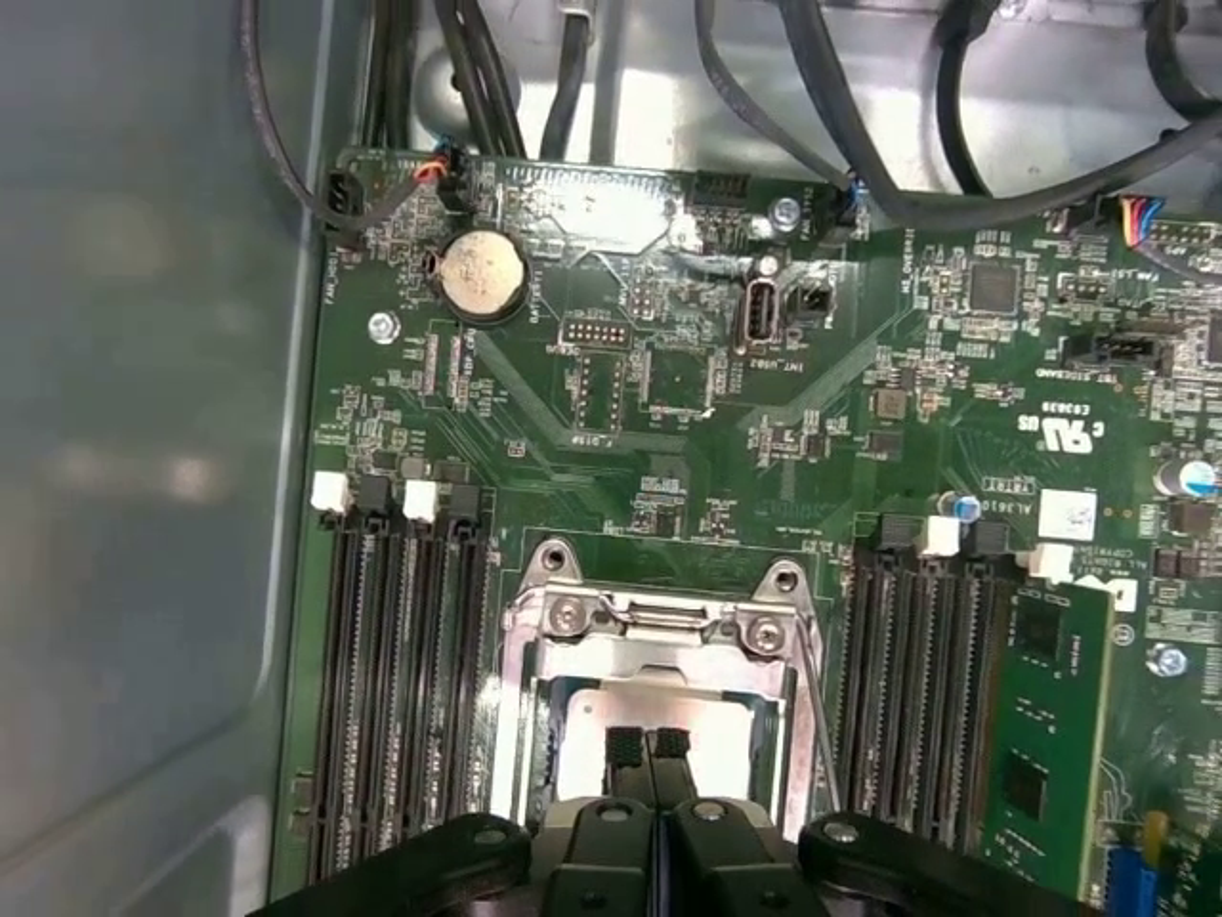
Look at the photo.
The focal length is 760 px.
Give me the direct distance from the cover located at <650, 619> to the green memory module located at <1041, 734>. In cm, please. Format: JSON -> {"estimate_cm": 8.7}
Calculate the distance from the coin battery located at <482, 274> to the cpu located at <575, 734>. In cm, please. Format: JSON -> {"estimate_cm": 10.9}
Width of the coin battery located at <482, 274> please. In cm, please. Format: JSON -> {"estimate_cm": 2.1}
